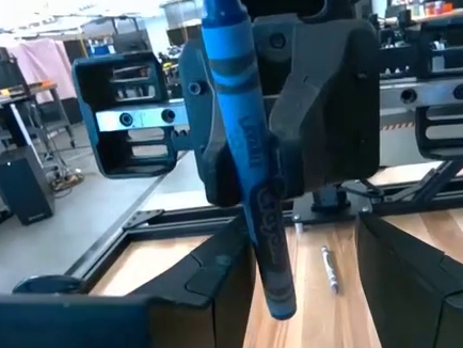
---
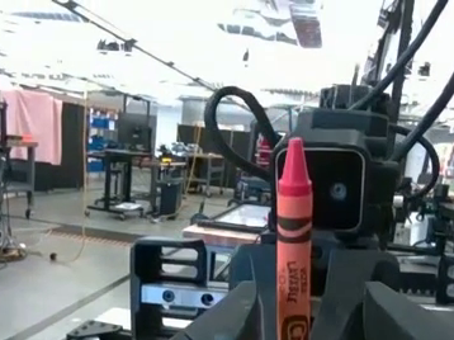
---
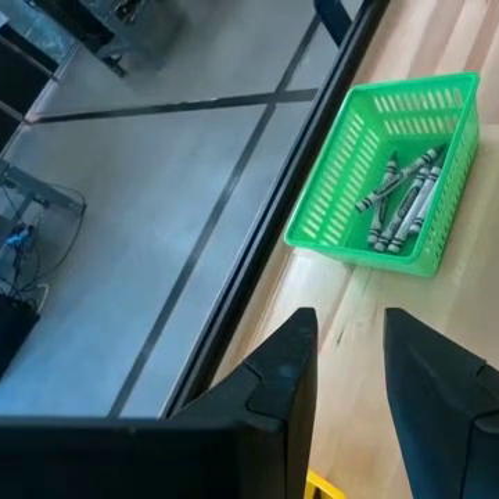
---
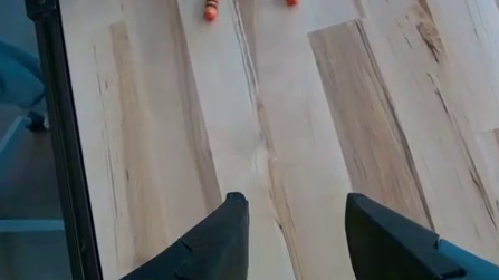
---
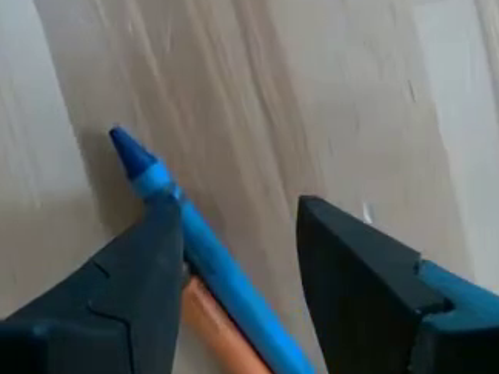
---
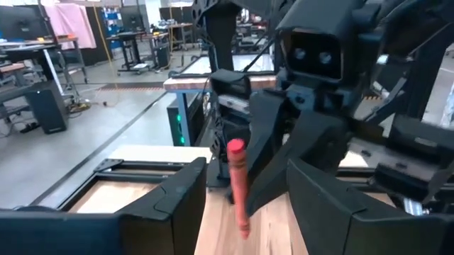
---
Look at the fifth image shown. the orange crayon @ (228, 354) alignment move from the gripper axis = left by 0.4 cm and down by 3.6 cm
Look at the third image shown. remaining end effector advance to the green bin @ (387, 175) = 28.0 cm
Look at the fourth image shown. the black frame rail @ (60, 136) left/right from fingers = left by 16.6 cm
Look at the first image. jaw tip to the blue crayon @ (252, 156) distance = 4.5 cm
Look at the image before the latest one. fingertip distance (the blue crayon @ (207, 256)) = 1.5 cm
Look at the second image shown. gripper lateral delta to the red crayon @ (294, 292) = left by 0.6 cm
